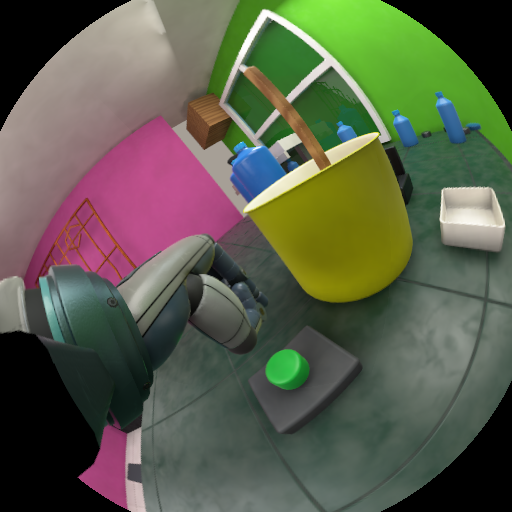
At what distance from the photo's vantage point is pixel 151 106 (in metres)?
1.132

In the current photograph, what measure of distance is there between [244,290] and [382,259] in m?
0.180

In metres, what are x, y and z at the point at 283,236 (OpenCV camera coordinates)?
(0.036, -0.025, 0.219)

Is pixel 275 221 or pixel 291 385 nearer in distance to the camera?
pixel 291 385

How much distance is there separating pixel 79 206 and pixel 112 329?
85.73 inches

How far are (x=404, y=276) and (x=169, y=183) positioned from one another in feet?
6.503

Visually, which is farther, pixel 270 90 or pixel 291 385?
pixel 270 90

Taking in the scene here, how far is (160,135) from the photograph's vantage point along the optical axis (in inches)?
56.34

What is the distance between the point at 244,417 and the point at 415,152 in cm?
101.6

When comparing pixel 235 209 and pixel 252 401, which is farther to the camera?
pixel 235 209

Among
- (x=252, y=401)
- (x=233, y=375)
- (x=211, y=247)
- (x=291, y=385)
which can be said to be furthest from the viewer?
(x=233, y=375)

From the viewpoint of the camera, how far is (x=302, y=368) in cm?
14.3

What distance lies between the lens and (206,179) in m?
1.723

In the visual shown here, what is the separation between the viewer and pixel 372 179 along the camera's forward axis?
0.143m

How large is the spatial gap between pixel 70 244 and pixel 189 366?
6.632 ft

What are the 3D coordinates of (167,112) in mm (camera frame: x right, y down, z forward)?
(-1129, -1830, 1435)

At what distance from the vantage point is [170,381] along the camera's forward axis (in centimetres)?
32.2

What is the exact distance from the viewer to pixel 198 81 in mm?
1198

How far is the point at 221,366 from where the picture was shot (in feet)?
0.938

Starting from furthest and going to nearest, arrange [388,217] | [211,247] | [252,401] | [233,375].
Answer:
[233,375]
[252,401]
[388,217]
[211,247]

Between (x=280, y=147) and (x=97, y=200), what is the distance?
6.472 ft

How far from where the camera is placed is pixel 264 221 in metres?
0.225

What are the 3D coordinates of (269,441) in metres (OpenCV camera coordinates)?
(0.016, 0.225, 0.119)
